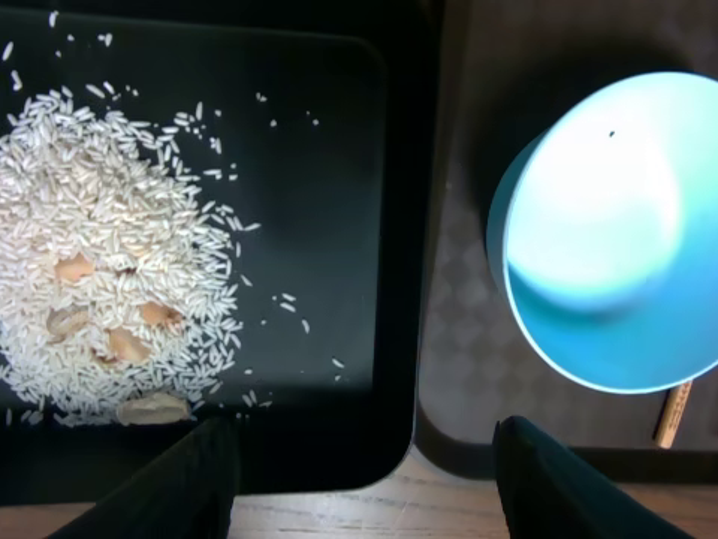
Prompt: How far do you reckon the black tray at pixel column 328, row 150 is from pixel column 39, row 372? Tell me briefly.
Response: Approximately 15.1 centimetres.

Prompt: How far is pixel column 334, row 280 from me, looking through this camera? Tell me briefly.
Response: Depth: 21.2 centimetres.

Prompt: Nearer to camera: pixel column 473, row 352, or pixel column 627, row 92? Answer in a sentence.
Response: Pixel column 627, row 92 is nearer.

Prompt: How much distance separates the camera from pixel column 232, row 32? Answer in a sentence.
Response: It's roughly 18.8 centimetres from the lens.

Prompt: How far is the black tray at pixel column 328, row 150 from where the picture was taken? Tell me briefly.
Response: 20.1 centimetres from the camera.

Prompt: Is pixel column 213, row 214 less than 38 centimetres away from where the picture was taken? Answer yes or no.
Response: yes

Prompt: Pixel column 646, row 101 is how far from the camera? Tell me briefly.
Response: Estimated at 19.1 centimetres.

